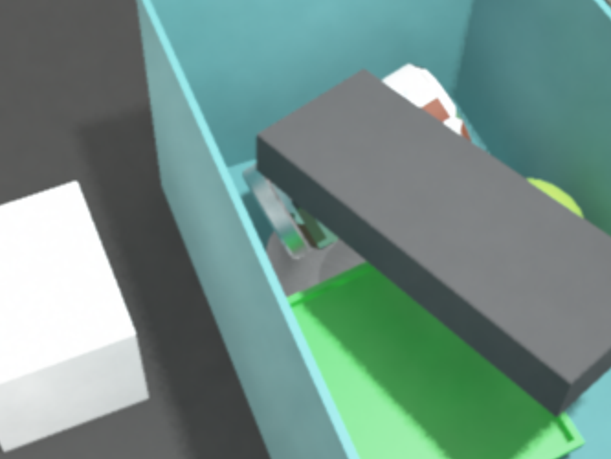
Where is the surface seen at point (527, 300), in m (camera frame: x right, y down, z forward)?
(0.118, 0.037, 0.583)

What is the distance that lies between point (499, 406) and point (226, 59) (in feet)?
0.977

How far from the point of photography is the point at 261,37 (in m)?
0.735

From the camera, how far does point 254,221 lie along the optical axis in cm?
81.3

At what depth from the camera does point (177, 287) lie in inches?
30.76

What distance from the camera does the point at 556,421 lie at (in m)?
0.707

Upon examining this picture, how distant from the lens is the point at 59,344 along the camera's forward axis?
2.121ft

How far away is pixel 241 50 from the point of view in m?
0.737

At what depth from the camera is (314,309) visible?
73.7 centimetres

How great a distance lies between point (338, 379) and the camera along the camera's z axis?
0.717m

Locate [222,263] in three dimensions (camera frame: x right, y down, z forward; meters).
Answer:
(-0.052, 0.021, 0.655)

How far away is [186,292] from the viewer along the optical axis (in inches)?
30.67

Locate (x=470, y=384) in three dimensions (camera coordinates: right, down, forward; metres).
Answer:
(0.107, 0.101, 0.716)
